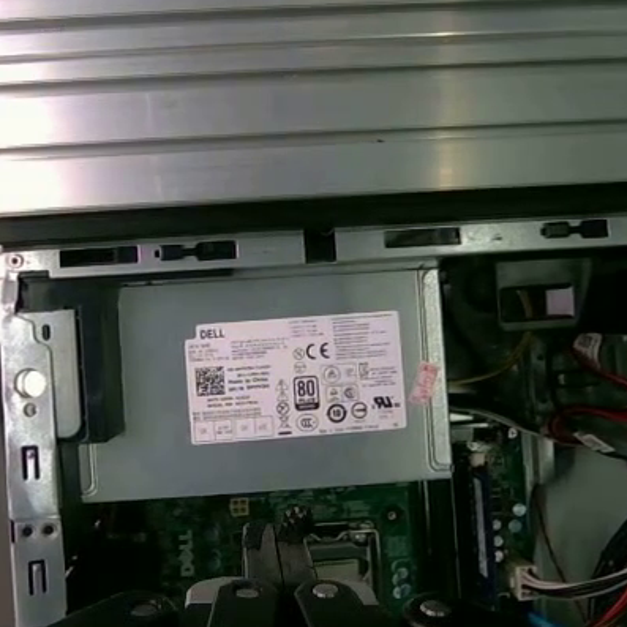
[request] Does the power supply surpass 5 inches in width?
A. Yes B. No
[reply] B. No
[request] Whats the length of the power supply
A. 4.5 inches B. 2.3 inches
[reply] A. 4.5 inches
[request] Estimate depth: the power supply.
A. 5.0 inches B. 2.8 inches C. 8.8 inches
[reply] C. 8.8 inches
